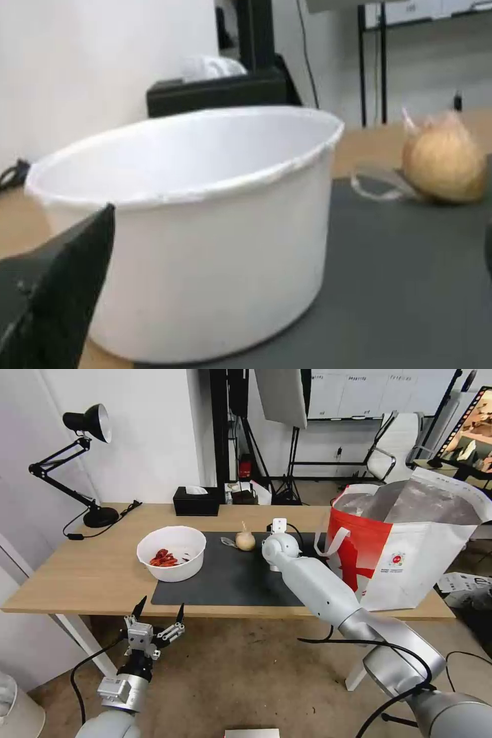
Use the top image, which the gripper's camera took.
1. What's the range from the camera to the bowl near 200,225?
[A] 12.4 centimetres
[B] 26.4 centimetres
[B] 26.4 centimetres
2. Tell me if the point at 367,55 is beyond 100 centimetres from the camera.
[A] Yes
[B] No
[A] Yes
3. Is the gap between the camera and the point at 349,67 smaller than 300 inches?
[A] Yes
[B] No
[A] Yes
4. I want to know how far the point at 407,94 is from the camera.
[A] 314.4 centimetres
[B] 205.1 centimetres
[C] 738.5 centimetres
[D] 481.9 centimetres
[A] 314.4 centimetres
